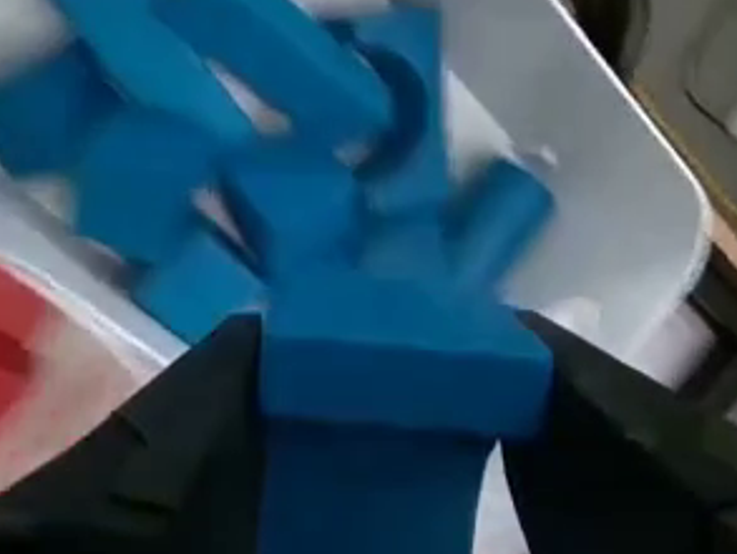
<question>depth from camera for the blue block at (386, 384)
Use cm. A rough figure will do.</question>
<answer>~9 centimeters</answer>
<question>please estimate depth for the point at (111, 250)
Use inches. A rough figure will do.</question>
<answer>~10 inches</answer>
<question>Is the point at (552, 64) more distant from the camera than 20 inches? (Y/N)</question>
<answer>N</answer>
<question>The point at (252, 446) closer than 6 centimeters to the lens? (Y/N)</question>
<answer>N</answer>
